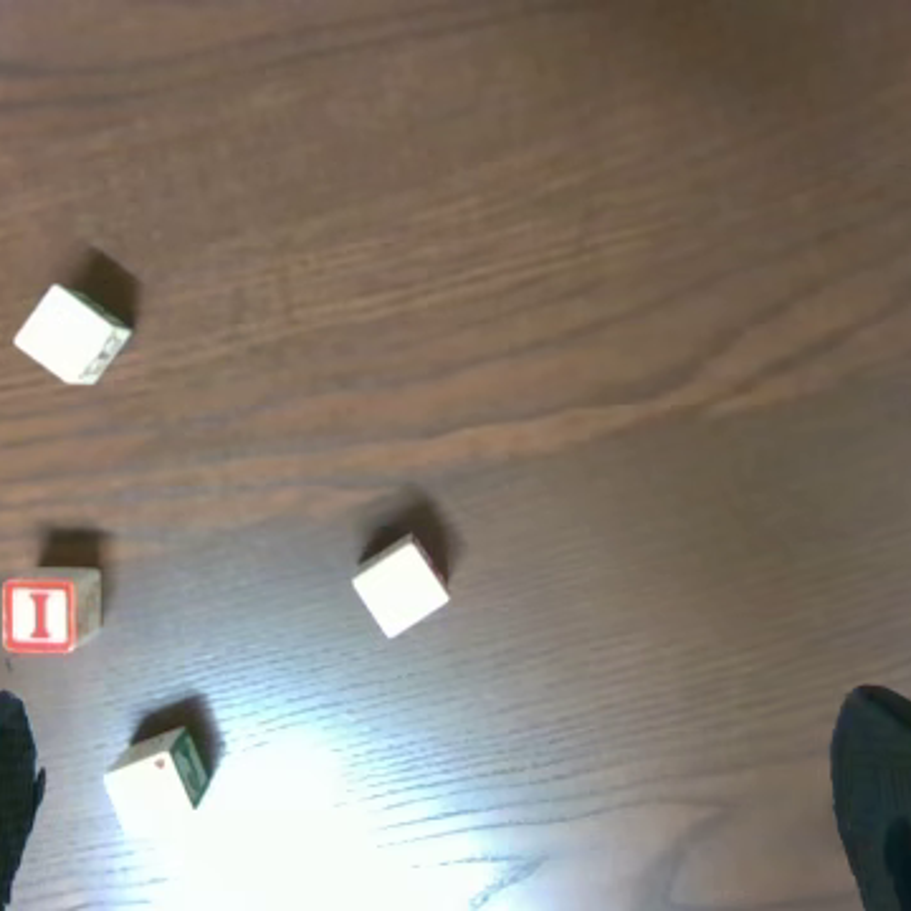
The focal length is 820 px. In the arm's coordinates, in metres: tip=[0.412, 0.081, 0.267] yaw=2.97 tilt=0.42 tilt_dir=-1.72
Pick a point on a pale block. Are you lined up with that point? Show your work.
Pale block: pixel (396, 583)
Spot straight below the gripper: (429, 525)
Offset right in the image ≈ -0.014 m
Offset up in the image ≈ -0.022 m
Image right, in the arm's axes = (cos(yaw), sin(yaw)) = (cos(2.97), sin(2.97)) = (-0.985, 0.171)
Image up, in the arm's axes = (-sin(yaw), cos(yaw)) = (-0.171, -0.985)
Move = offset right · image right + offset up · image up = -0.014 · (-0.985, 0.171) + (-0.022) · (-0.171, -0.985) = (0.018, 0.019) m
Target = tip + move = (0.412, 0.081) + (0.018, 0.019) = (0.430, 0.100) m
Length of the move = √(0.018² + 0.019²) = 0.026 m
Lined up (within 0.02 m)? 0.026 ≥ 0.02, so no
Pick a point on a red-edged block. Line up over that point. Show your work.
Red-edged block: pixel (54, 598)
Spot straight below the gripper: (429, 525)
Offset right in the image ≈ -0.156 m
Offset up in the image ≈ -0.029 m
Image right, in the arm's axes = (cos(yaw), sin(yaw)) = (cos(2.97), sin(2.97)) = (-0.985, 0.171)
Image up, in the arm's axes = (-sin(yaw), cos(yaw)) = (-0.171, -0.985)
Move = offset right · image right + offset up · image up = -0.156 · (-0.985, 0.171) + (-0.029) · (-0.171, -0.985) = (0.159, 0.002) m
Target = tip + move = (0.412, 0.081) + (0.159, 0.002) = (0.571, 0.083) m
Length of the move = √(0.159² + 0.002²) = 0.159 m
Lined up before moving (within 0.02 m)? 0.159 ≥ 0.02, so no
